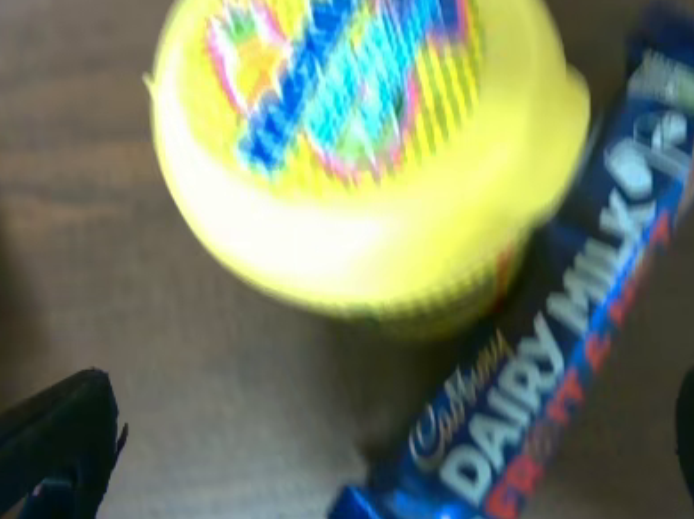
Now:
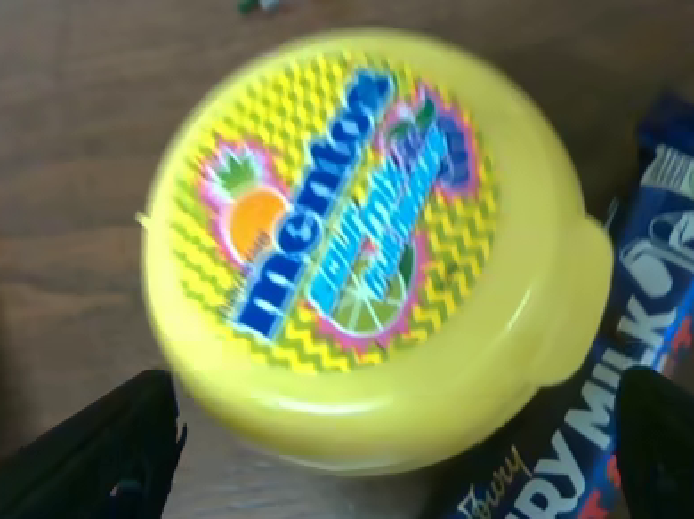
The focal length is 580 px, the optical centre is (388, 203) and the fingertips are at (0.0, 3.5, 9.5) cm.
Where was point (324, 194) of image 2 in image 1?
[322, 40]
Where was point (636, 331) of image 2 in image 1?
[615, 223]
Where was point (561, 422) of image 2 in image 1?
[543, 303]
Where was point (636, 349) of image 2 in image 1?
[615, 238]
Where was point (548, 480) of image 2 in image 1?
[529, 358]
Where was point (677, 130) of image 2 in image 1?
[664, 37]
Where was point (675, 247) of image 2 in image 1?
[657, 146]
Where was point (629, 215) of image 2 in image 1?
[615, 117]
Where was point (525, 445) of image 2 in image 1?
[509, 327]
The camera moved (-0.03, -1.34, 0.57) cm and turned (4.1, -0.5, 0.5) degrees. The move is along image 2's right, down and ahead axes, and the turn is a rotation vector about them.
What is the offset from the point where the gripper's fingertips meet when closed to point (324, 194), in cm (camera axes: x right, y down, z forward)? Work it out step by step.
Same point in image 1: (322, 40)
Lens distortion: small
Corrected for the turn = (322, 40) rotated by (-4.1, 0.5, -0.5) degrees = (327, 85)
Parallax in y = 85 - 194 = -109 px
Pixels from centre = 85 - 203 = -118 px
Depth = (focal length * move down - pixels from centre * move ahead) / parallax = (580 * (-1.34) - (-118) * 0.57) / (-109) = (-777.2 - (-67.26)) / (-109) = -709.94 / (-109) = 6.5 cm
Right of the camera = (x - centre x) * depth / focal length = (324 - 388) * 6.5 / 580 = -0.7 cm
Down from the camera = (y - centre y) * depth / focal length = (194 - 203) * 6.5 / 580 = -0.1 cm
From the fingertips = (right, down, depth) - fingertips = (-0.7, -0.1, 6.5) - (0.0, 3.5, 9.5) = (-0.7, -3.6, -3.0) cm
Between the fingers? no
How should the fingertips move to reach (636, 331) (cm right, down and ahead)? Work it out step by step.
Same point in image 1: (615, 223)
Lens distortion: small
Corrected for the turn = (615, 223) rotated by (-4.1, 0.5, -0.5) degrees = (622, 263)
Parallax in y = 263 - 331 = -68 px
Pixels from centre = 263 - 203 = 60 px
Depth = (focal length * move down - pixels from centre * move ahead) / parallax = (580 * (-1.34) - 60 * 0.57) / (-68) = (-777.2 - 34.2) / (-68) = -811.4 / (-68) = 11.9 cm
Right of the camera = (x - centre x) * depth / focal length = (636 - 388) * 11.9 / 580 = 5.1 cm
Down from the camera = (y - centre y) * depth / focal length = (331 - 203) * 11.9 / 580 = 2.6 cm
From the fingertips = (right, down, depth) - fingertips = (5.1, 2.6, 11.9) - (0.0, 3.5, 9.5) = (5.1, -0.9, 2.4) cm
Between the fingers? no
